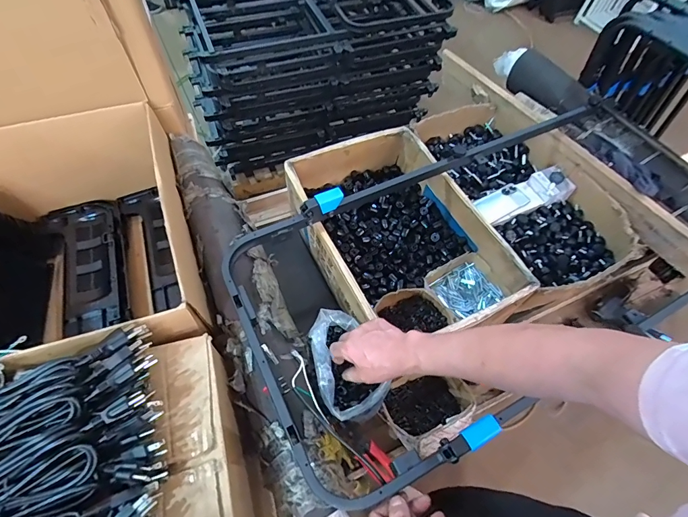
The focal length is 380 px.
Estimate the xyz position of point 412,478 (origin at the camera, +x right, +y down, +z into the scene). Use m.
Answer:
(0.093, 0.300, 0.523)

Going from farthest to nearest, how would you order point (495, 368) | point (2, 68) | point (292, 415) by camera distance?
point (2, 68), point (292, 415), point (495, 368)

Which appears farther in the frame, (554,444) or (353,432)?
(554,444)

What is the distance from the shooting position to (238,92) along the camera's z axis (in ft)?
4.974

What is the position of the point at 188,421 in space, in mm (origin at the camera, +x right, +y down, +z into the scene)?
(-222, 232, 546)

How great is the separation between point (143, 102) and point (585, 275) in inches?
42.17

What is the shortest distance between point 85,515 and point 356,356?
384mm

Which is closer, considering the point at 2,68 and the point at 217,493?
the point at 217,493

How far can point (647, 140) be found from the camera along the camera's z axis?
2.911 ft

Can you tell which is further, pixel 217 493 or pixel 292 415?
pixel 292 415

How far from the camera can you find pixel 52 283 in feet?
2.920

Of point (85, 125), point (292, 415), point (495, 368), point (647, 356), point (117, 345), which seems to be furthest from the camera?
point (85, 125)

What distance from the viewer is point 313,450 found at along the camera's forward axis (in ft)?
1.869

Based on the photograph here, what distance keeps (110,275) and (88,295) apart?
6.1cm

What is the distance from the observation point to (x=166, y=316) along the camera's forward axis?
57.8 cm

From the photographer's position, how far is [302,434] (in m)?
0.576

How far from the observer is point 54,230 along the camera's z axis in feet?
3.054

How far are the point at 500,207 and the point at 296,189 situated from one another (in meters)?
0.529

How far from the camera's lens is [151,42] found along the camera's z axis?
799 millimetres

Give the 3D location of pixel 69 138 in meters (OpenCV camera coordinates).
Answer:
(-0.643, -0.282, 0.899)

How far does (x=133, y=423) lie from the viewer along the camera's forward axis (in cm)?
48.6

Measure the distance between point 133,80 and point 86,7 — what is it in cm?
15.6

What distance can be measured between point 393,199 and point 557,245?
41.8 cm
